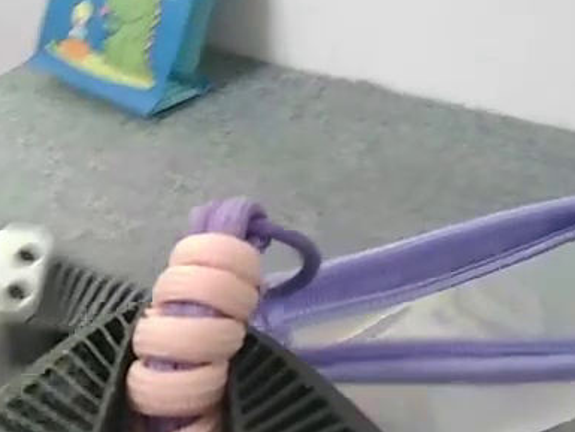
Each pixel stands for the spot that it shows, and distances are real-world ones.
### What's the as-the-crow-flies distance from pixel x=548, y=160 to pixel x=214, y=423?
44.0 cm

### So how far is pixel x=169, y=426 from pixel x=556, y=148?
46.1 cm

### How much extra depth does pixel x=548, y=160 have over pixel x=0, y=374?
33.7 cm

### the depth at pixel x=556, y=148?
50.9 cm

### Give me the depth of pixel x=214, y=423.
11.0 cm

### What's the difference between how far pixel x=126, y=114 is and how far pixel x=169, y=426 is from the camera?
50.8 cm

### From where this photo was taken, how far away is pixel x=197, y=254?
11.9 cm

